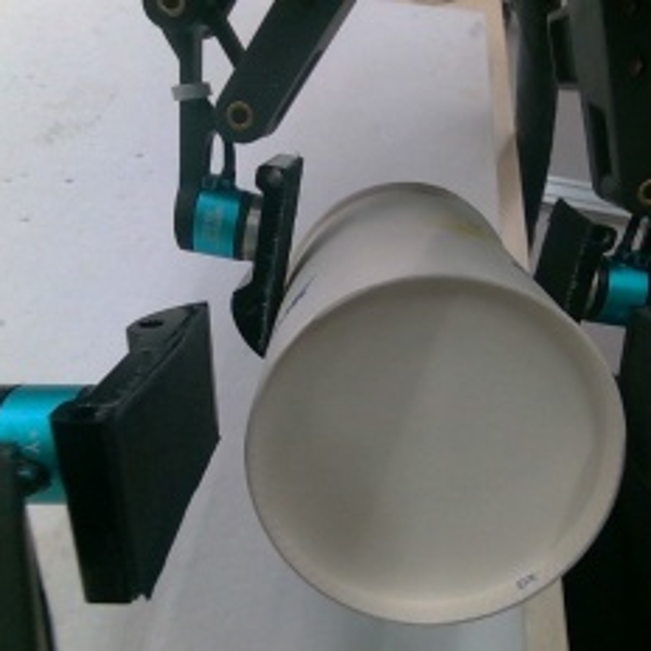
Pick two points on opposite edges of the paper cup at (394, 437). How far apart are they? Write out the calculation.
Actual span: about 4.5 cm
Endpoints: (275, 542), (551, 300)
Span in pixels = sqrt((551 - 275)^2 + (542 - 300)^2) = 367 px
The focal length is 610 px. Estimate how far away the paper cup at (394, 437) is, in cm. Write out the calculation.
Depth = focal length * actual span / span in pixels = 610 * 4.5 / 367 = 7.5 cm
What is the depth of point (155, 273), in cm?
24.5
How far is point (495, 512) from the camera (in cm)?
7.7
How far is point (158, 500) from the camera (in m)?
0.083
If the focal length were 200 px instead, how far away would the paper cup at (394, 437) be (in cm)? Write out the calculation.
Depth = focal length * actual span / span in pixels = 200 * 4.5 / 367 = 2.5 cm
